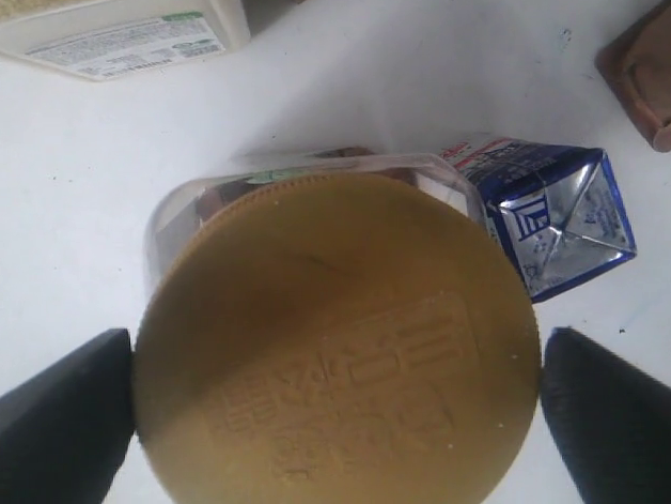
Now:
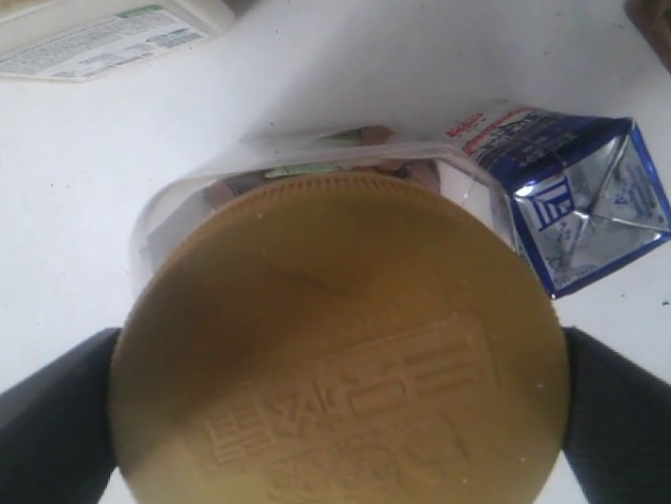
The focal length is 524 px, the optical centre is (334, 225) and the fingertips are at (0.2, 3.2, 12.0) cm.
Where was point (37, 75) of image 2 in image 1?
[67, 67]
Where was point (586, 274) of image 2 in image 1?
[556, 284]
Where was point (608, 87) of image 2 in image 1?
[578, 128]
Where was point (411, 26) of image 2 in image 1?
[409, 60]
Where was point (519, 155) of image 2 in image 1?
[505, 174]
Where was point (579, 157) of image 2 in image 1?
[557, 178]
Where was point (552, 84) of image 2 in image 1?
[529, 123]
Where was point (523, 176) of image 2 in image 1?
[507, 191]
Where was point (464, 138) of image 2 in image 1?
[451, 162]
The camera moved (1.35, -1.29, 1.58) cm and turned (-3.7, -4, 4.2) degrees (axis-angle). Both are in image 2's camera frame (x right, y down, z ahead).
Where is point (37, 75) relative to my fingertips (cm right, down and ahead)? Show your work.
Match in image 1: (67, 67)
Lens distortion: small
Without the rotation = (67, 67) rotated by (3.7, 4, -4.2) degrees = (95, 54)
Disparity in x = 95 − 37 = 58 px
Pixels from centre = 95 − 334 = -239 px
Depth = (focal length × move right − pixels from centre × move ahead) ÷ disparity = (524 × 1.35 − (-239) × 1.58) ÷ 58 = (707.4 − (-377.62)) ÷ 58 = 1085.02 ÷ 58 = 18.7 cm
Right of the camera ≈ -10.5 cm
Down from the camera ≈ -5.2 cm
From the fingertips = (right, down, depth) − fingertips = (-10.5, -5.2, 18.7) − (0.2, 3.2, 12.0) = (-10.7, -8.4, 6.7) cm
Between the fingers? no
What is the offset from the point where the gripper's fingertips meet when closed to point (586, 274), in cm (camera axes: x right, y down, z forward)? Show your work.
Match in image 1: (556, 284)
Lens distortion: small
Without the rotation = (556, 284) rotated by (3.7, 4, -4.2) degrees = (602, 233)
Disparity in y = 233 − 274 = -41 px
Pixels from centre = 233 − 225 = 8 px
Depth = (focal length × move down − pixels from centre × move ahead) ÷ disparity = (524 × (-1.29) − 8 × 1.58) ÷ (-41) = (-675.96 − 12.64) ÷ (-41) = -688.6 ÷ (-41) = 16.8 cm
Right of the camera = (x − centre x) × depth ÷ focal length = (586 − 334) × 16.8 ÷ 524 = 8.1 cm
Down from the camera = (y − centre y) × depth ÷ focal length = (274 − 225) × 16.8 ÷ 524 = 1.6 cm
From the fingertips = (right, down, depth) − fingertips = (8.1, 1.6, 16.8) − (0.2, 3.2, 12.0) = (7.9, -1.6, 4.8) cm
Between the fingers? no
